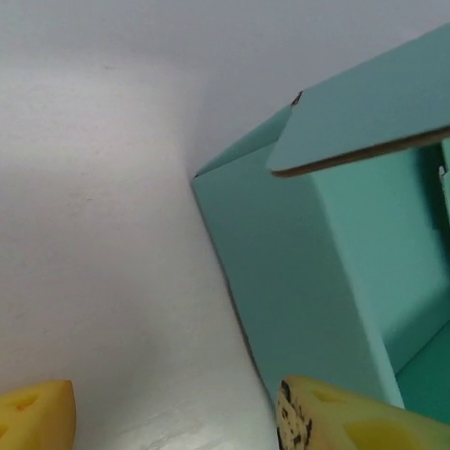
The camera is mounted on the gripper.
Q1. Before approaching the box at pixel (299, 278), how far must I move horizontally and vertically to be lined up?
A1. 0.028 m right and 0.024 m up

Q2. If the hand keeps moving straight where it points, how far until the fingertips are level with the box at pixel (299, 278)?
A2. 0.014 m

